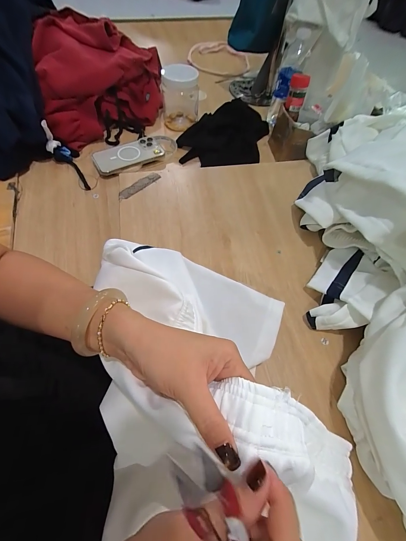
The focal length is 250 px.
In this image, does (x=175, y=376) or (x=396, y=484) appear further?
(x=396, y=484)

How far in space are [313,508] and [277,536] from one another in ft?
0.456

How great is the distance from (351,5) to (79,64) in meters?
0.595

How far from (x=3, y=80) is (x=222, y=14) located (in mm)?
1035

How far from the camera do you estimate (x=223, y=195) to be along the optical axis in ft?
1.683

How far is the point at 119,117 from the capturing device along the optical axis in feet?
2.151

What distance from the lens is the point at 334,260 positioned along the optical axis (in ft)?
1.364

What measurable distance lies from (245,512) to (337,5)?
84.7 centimetres

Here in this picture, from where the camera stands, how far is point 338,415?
0.334 metres

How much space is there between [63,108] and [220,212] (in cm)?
45.2

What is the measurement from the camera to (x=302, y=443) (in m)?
0.185

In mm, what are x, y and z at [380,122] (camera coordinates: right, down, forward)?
(357, -298, 507)

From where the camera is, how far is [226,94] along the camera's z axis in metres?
0.817

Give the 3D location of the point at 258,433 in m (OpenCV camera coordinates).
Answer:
(0.038, 0.112, 0.172)

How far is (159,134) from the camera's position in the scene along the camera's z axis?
2.221 feet

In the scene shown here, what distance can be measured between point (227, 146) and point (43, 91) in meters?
0.436

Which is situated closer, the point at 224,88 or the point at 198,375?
the point at 198,375

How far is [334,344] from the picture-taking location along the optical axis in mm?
380

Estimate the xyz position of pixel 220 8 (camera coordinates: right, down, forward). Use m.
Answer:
(0.075, -1.121, 1.076)

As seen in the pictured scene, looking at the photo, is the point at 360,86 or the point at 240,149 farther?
the point at 240,149

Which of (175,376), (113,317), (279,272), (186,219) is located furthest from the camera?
(186,219)

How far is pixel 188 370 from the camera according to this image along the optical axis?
184 millimetres

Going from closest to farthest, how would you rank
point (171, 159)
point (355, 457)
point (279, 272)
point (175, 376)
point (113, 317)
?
point (175, 376), point (113, 317), point (355, 457), point (279, 272), point (171, 159)
